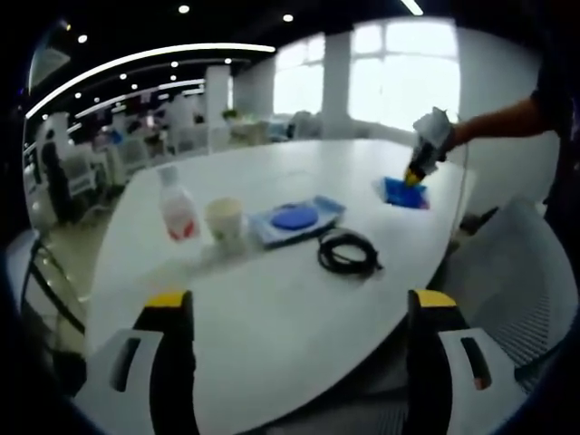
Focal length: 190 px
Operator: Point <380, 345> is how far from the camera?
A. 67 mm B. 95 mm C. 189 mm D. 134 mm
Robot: C. 189 mm
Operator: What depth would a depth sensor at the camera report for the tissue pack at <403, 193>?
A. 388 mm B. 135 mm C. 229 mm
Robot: A. 388 mm
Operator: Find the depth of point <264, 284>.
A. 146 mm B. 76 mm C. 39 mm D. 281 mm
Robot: D. 281 mm
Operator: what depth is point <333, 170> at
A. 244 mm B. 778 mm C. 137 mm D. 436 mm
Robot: B. 778 mm
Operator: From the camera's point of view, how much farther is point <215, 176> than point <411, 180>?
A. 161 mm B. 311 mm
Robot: B. 311 mm
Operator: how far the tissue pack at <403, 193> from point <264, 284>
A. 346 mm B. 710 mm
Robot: A. 346 mm
